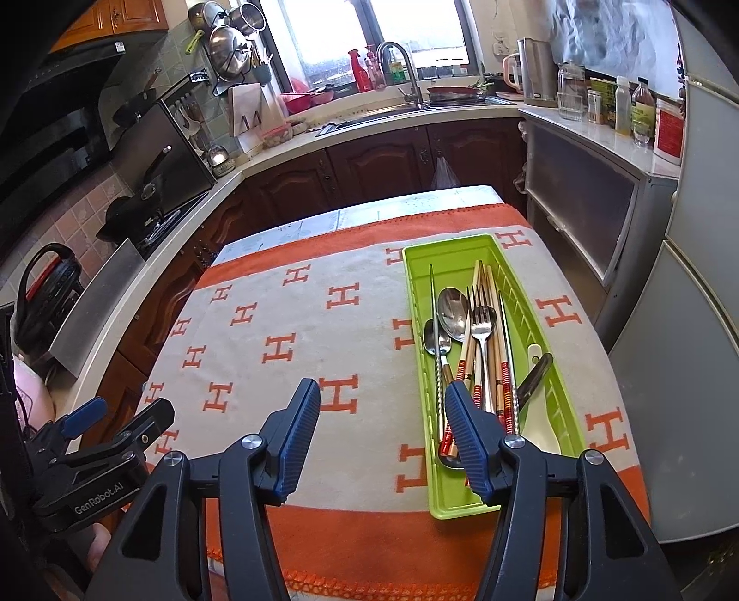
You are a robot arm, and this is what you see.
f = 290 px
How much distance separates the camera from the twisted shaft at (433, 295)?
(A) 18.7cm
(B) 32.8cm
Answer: (B) 32.8cm
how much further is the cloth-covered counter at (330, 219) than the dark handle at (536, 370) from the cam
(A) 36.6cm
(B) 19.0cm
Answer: (A) 36.6cm
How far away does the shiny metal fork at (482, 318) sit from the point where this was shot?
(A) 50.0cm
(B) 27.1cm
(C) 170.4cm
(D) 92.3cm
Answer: (B) 27.1cm
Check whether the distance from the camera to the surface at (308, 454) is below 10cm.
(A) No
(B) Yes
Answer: (A) No
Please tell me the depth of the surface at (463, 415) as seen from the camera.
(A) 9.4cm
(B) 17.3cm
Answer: (A) 9.4cm
